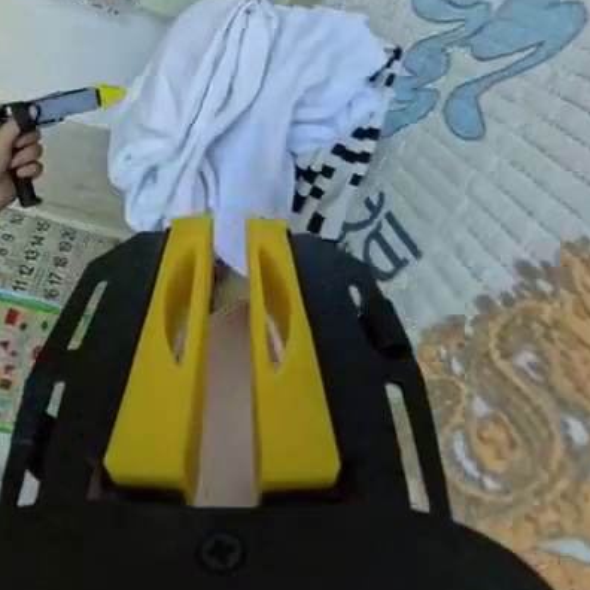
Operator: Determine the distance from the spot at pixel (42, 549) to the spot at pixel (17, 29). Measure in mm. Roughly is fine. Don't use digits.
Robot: two thousand six hundred millimetres
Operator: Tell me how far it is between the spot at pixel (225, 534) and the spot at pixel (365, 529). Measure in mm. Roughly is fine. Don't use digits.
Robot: nineteen millimetres
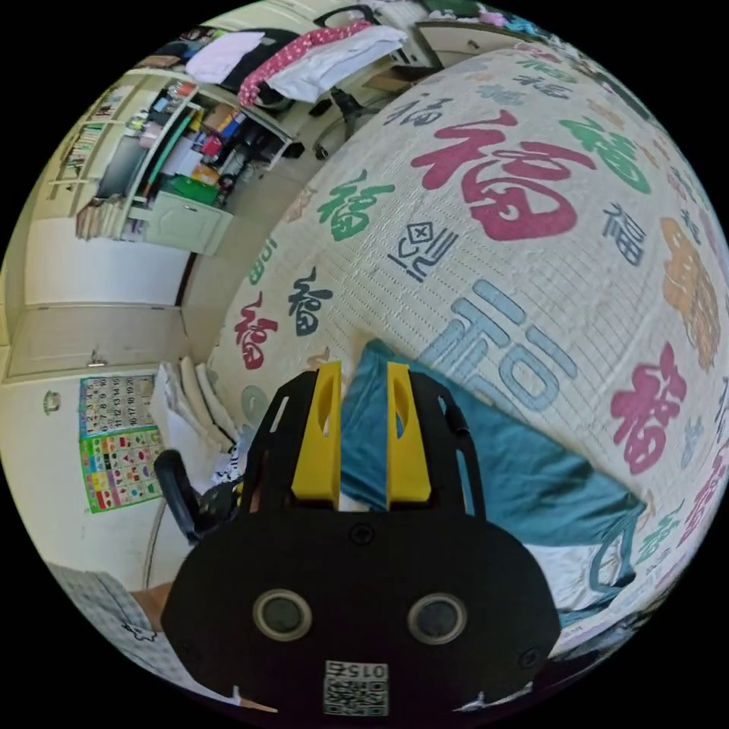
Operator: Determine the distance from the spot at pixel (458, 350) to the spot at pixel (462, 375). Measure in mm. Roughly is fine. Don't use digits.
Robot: twenty-three millimetres
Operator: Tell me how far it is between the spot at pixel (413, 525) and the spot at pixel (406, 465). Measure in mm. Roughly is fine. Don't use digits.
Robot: twenty-three millimetres
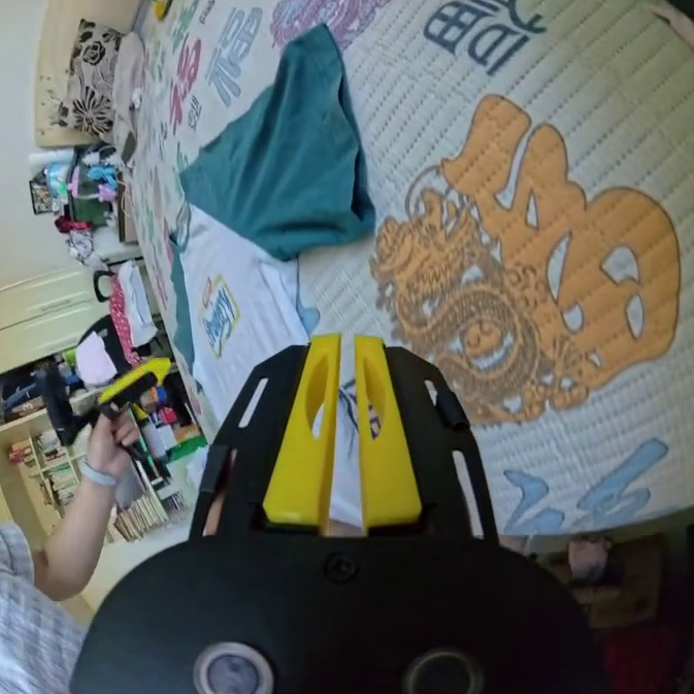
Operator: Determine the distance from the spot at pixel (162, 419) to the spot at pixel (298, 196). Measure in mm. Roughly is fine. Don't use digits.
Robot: two thousand seven hundred seventy-six millimetres
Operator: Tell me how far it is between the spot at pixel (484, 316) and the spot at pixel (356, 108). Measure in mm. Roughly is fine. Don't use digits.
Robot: one hundred sixty-nine millimetres
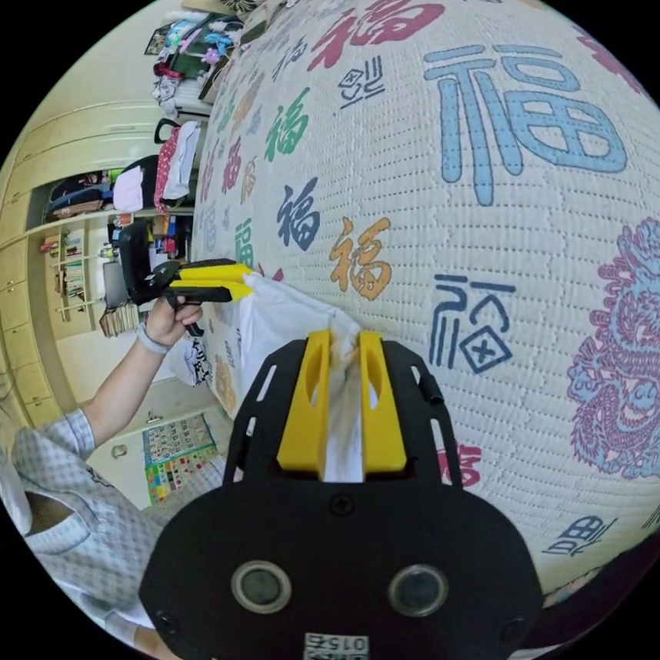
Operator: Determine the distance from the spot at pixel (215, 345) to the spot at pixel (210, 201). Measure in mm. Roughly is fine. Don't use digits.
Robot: four hundred fourteen millimetres
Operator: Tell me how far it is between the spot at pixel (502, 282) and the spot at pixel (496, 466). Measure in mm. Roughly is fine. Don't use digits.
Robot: one hundred twenty-seven millimetres
